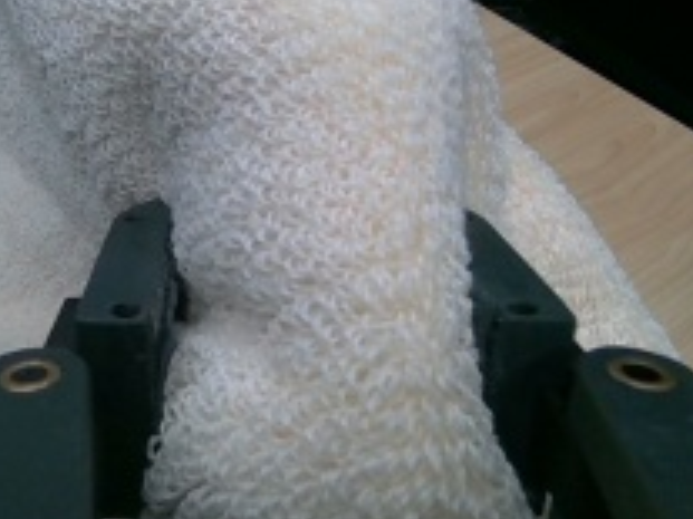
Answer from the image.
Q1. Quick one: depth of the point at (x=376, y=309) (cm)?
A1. Around 8.0cm.

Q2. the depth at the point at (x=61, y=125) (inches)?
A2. Its depth is about 4.0in.

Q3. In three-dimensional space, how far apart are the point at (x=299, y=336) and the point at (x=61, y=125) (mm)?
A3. 50mm

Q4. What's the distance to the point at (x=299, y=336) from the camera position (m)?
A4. About 0.081m from the camera.

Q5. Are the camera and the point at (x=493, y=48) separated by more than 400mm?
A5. yep

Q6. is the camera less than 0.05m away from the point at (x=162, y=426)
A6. nope

